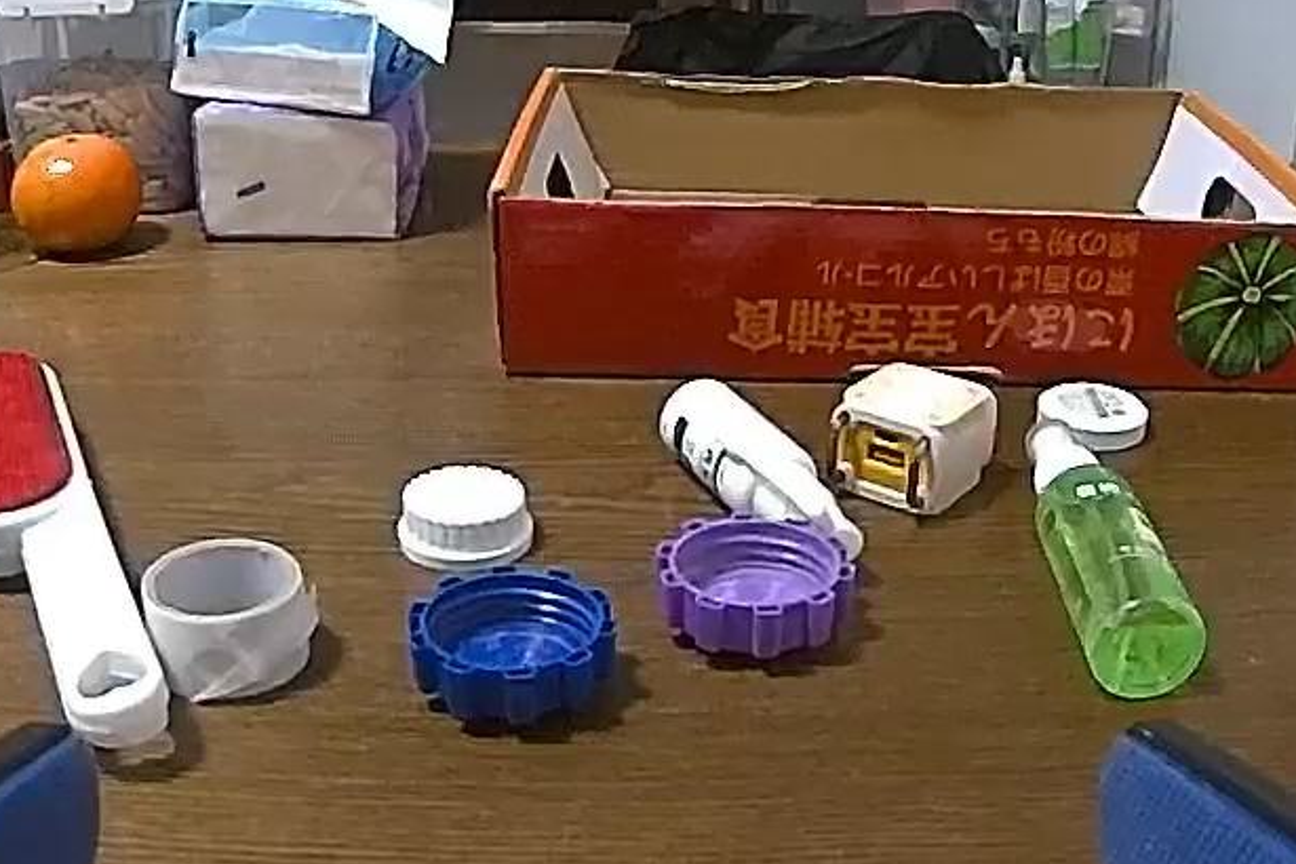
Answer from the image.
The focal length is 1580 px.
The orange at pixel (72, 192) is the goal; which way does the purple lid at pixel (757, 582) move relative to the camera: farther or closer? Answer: Farther.
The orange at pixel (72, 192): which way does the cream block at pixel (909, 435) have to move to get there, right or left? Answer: Left.
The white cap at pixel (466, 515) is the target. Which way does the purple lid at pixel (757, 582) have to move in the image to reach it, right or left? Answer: Left.
